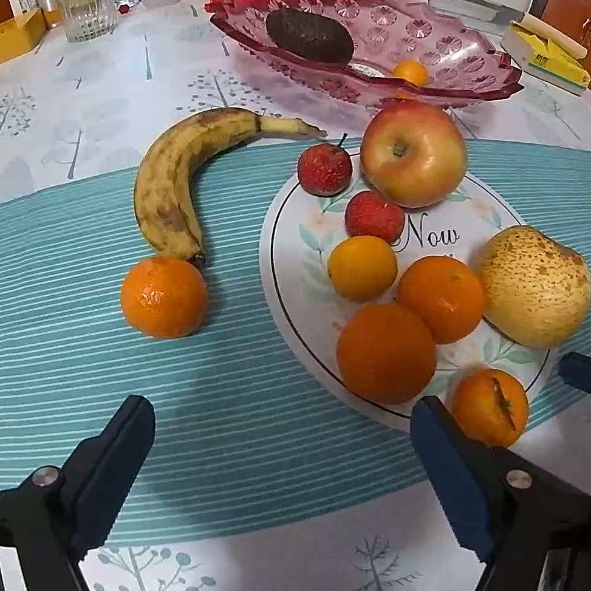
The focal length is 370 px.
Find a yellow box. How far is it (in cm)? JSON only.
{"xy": [14, 36], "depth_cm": 32.8}
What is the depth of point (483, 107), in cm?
31.0
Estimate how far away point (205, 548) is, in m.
0.134
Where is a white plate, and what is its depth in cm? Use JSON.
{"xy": [302, 231], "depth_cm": 21.3}
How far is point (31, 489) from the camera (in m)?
0.063
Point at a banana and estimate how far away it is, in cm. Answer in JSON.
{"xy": [166, 217], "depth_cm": 18.1}
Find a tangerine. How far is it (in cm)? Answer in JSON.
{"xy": [163, 291], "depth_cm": 15.0}
